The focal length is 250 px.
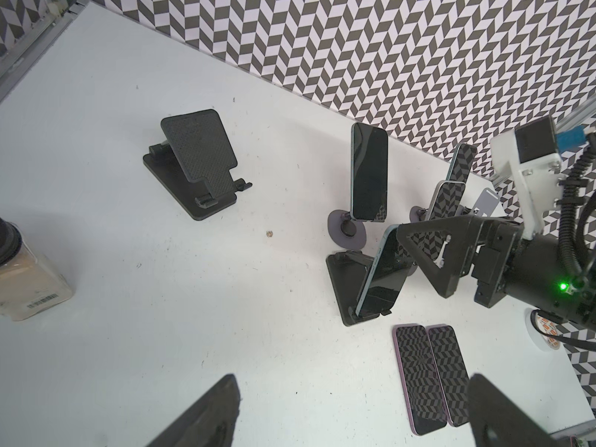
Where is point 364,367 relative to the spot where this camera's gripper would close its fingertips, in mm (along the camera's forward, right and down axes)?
(260, 81, 144)

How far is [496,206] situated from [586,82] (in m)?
0.42

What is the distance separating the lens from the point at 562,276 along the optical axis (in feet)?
0.49

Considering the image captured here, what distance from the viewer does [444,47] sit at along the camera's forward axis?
0.55 metres

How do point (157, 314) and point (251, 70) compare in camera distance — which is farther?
point (251, 70)

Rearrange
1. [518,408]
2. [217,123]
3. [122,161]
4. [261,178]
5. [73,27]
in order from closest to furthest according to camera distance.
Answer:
[518,408] < [217,123] < [122,161] < [261,178] < [73,27]

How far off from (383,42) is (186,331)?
2.109 ft

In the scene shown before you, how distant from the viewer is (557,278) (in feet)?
0.50

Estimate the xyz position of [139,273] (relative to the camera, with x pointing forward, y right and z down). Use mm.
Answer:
(338, -181, 59)

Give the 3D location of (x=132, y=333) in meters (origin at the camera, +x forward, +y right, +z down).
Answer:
(0.305, -0.173, 0.113)

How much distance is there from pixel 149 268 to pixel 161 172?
0.14m

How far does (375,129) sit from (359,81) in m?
0.29

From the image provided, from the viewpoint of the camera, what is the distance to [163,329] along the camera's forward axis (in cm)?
31.3

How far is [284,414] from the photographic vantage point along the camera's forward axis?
295 mm

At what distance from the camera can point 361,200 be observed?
40.1 cm

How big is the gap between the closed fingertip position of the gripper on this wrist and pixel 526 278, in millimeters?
186

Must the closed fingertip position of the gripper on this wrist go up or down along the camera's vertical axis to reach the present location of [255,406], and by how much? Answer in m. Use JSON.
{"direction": "down", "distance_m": 0.143}

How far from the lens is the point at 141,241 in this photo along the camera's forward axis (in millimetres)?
358

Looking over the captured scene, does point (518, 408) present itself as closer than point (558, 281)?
Yes

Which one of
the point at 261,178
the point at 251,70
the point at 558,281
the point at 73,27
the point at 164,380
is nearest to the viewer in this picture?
the point at 558,281

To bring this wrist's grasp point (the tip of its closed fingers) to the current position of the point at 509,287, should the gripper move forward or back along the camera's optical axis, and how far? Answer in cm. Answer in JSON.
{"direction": "forward", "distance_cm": 9.3}

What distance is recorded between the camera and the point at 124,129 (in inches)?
17.26

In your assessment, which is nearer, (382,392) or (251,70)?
(382,392)

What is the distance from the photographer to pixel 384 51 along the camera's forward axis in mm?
576

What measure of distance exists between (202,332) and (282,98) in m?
0.49

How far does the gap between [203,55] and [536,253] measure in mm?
651

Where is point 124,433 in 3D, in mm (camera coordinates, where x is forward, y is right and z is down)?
(262, -160, 186)
